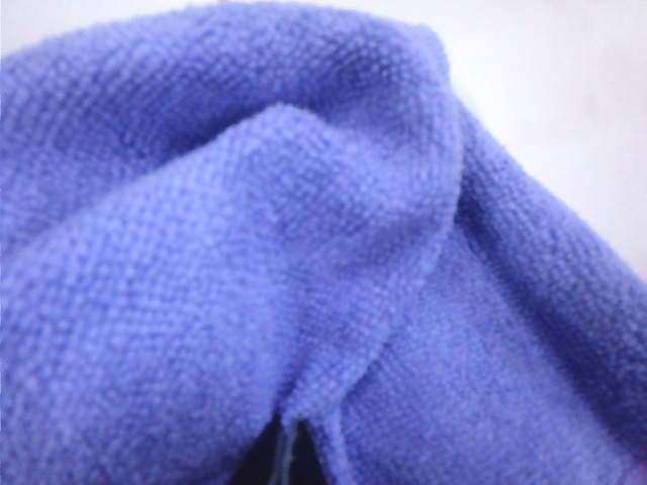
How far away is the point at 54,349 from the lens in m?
0.066

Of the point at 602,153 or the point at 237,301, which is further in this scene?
the point at 602,153

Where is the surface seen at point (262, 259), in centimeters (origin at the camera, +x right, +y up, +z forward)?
(-1.3, -0.3, 8.6)

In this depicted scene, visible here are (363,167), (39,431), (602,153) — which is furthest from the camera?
(602,153)

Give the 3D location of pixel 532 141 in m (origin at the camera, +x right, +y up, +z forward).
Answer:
(0.059, 0.030, 0.135)

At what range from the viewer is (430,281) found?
0.358ft

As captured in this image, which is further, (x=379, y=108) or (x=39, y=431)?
(x=379, y=108)

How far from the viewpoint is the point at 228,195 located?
0.079 meters

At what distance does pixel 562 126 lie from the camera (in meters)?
0.138

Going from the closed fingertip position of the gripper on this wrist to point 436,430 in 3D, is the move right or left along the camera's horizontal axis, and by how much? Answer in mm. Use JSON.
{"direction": "right", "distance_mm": 32}

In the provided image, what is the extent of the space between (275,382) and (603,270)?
2.82 inches

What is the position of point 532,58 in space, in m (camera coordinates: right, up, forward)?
(0.062, 0.058, 0.144)

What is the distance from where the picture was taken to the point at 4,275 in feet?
0.215

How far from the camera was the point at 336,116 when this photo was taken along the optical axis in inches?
3.53

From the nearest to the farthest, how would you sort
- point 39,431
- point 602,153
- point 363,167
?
point 39,431
point 363,167
point 602,153

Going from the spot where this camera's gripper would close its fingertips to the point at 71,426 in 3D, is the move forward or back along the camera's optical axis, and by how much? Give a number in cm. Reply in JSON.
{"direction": "back", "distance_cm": 2.7}

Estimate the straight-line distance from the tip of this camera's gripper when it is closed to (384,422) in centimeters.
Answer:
2.1

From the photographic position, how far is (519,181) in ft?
0.337

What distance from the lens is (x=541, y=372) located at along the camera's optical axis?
0.347 feet

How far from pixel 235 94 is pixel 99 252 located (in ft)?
0.120

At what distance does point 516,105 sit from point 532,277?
0.202ft

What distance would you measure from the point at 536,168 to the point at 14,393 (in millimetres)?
131

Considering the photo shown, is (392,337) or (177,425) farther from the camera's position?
(392,337)

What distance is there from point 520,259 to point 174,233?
0.240 ft

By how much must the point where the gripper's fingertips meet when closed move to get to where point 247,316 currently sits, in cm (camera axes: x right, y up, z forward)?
(-0.6, 2.4, -1.0)

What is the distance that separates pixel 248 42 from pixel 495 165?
0.059m

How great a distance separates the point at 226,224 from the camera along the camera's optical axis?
0.080 meters
